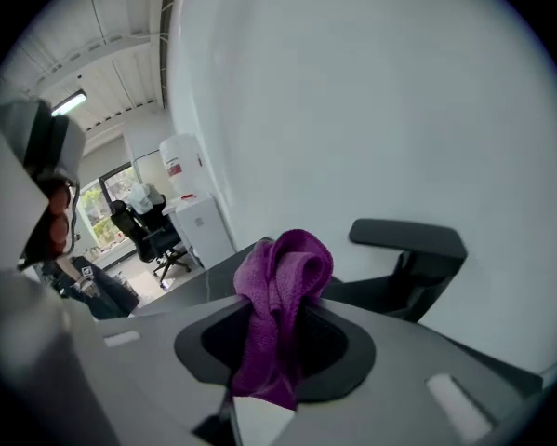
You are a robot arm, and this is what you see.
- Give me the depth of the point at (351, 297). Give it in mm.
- The scene depth at the point at (351, 297) is 122 millimeters.
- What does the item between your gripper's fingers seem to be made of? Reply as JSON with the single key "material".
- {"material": "fabric"}
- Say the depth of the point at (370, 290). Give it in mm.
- The scene depth at the point at (370, 290) is 121 millimeters.
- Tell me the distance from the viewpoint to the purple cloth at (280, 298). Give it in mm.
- Along the camera's viewing axis, the purple cloth at (280, 298) is 90 millimeters out.
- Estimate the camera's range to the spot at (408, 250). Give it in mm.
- The spot at (408, 250) has a depth from the camera of 81 millimeters.
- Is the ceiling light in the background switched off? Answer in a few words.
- No, it's lit.
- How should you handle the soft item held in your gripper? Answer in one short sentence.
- Keep a gentle but steady grip so the fabric doesn't slip or snag.
